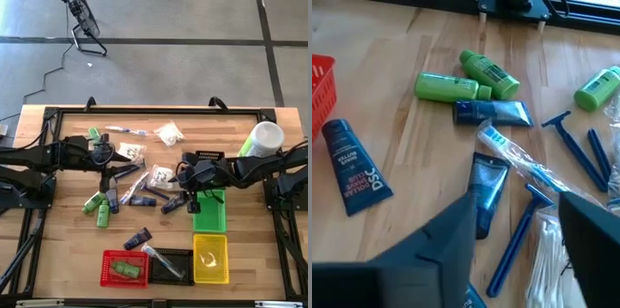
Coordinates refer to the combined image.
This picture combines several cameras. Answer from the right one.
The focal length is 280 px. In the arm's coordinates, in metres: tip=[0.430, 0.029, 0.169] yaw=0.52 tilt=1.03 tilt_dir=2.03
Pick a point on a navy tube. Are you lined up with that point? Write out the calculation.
Navy tube: pixel (489, 192)
Going straight down, the gripper lands at: (490, 294)
Gap right in the image ≈ -0.003 m
Gap up in the image ≈ 0.091 m
Image right, in the arm's axes = (cos(yaw), sin(yaw)) = (cos(0.52), sin(0.52)) = (0.868, 0.497)
Image up, in the arm's axes = (-sin(yaw), cos(yaw)) = (-0.497, 0.868)
Move = gap right × image right + gap up × image up = -0.003 × (0.868, 0.497) + 0.091 × (-0.497, 0.868) = (-0.048, 0.077) m
Target = tip + move = (0.430, 0.029) + (-0.048, 0.077) = (0.382, 0.106) m
Distance to move = √((-0.048)² + 0.077²) = 0.091 m
Lined up (within 0.02 m)? 0.091 ≥ 0.02, so no
